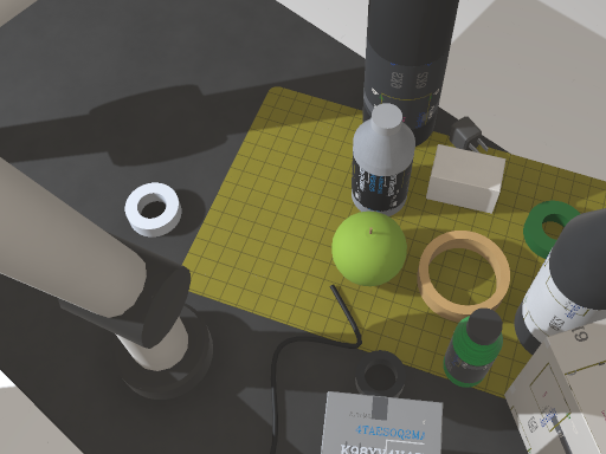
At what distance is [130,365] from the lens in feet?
2.474

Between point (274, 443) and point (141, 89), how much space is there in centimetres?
46.2

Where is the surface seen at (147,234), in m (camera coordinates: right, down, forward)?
(-0.170, 0.008, 0.851)

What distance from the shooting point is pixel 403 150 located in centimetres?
75.4

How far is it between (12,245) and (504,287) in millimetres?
518

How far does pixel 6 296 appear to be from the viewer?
2.724ft

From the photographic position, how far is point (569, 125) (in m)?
1.704

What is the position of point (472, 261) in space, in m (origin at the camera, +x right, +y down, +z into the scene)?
(0.185, 0.038, 0.825)

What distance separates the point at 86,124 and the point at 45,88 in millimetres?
81

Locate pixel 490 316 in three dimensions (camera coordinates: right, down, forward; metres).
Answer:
(0.165, 0.078, 0.668)

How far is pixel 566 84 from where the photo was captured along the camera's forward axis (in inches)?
69.18

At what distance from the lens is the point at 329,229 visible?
84.9cm

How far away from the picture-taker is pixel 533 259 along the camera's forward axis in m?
0.823

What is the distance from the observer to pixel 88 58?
0.973m

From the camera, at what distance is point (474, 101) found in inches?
68.70
